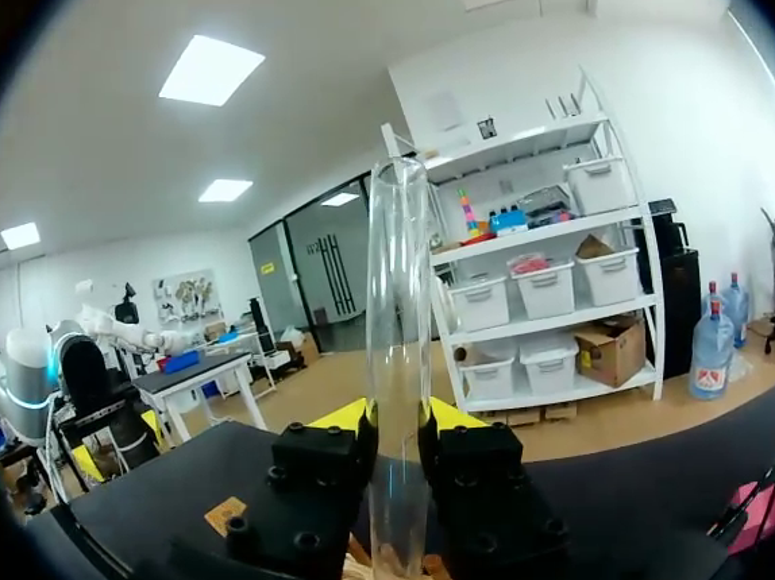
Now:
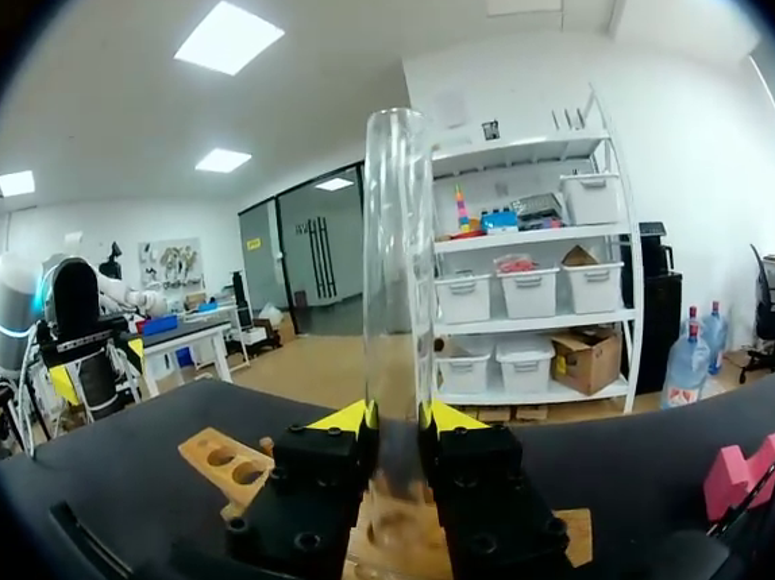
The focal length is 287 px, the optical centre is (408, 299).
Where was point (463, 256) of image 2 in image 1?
[476, 262]
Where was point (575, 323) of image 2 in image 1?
[596, 315]
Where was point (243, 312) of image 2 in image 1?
[264, 337]
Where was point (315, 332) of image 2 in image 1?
[338, 349]
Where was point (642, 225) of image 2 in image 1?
[651, 205]
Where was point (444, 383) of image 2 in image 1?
[471, 391]
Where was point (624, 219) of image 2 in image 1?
[633, 202]
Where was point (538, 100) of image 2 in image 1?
[529, 90]
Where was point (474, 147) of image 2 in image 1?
[473, 148]
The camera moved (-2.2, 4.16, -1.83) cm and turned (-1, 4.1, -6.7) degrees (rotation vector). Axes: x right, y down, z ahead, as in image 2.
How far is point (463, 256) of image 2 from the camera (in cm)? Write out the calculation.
Match in image 1: (476, 262)
Lens distortion: small
Without the rotation = (476, 262) rotated by (1, -4.1, 6.7) degrees = (459, 264)
Parallax in y = 264 - 256 = 8 px, too small to triangulate
Depth ≈ 178.8 cm
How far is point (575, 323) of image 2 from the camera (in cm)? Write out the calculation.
Match in image 1: (596, 315)
Lens distortion: too large to triangulate
Depth ≈ 118.0 cm
